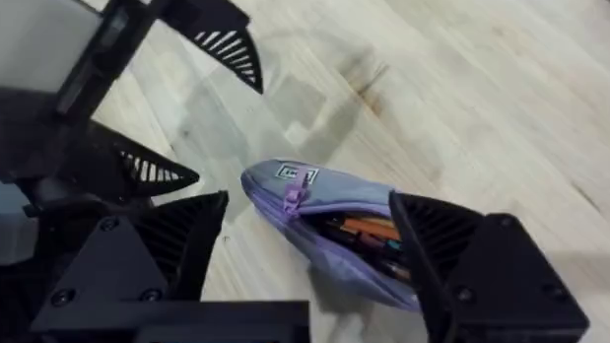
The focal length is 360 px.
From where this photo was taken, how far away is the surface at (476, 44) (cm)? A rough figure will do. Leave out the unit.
37
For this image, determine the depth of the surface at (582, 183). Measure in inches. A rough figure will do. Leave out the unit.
12
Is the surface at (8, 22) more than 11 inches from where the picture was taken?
No.
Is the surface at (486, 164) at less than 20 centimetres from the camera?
No.
